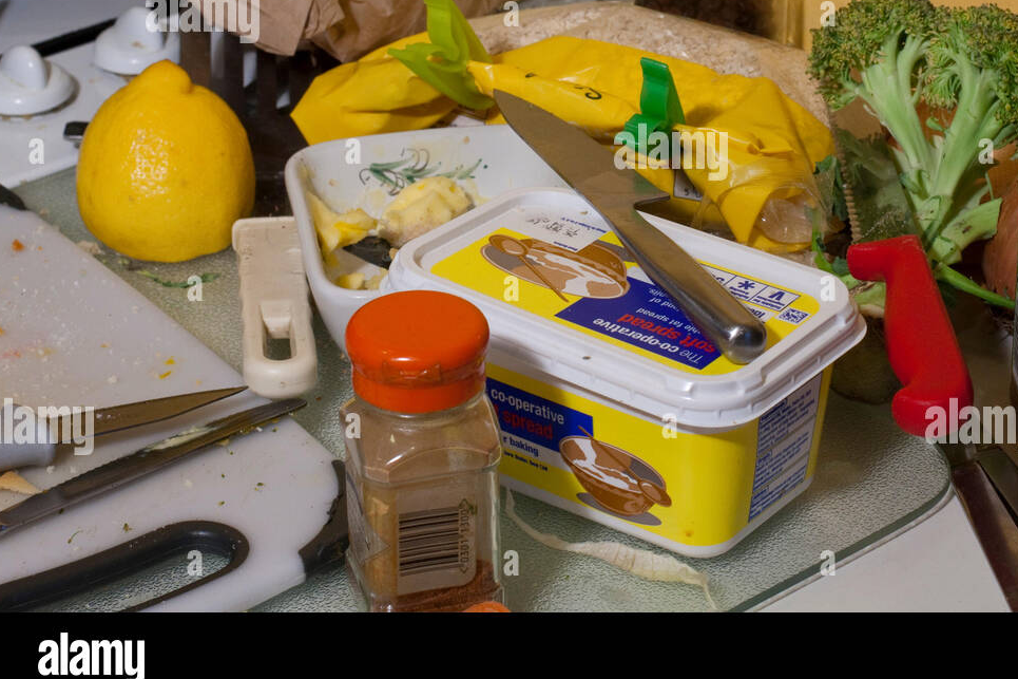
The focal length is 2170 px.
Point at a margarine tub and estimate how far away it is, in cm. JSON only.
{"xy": [639, 370], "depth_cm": 69.6}
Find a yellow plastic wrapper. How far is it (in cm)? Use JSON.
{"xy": [597, 95], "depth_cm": 88.1}
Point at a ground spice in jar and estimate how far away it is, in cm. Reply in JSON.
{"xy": [420, 455], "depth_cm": 67.2}
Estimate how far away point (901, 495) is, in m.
0.756
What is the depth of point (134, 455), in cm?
75.8
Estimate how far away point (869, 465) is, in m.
0.772
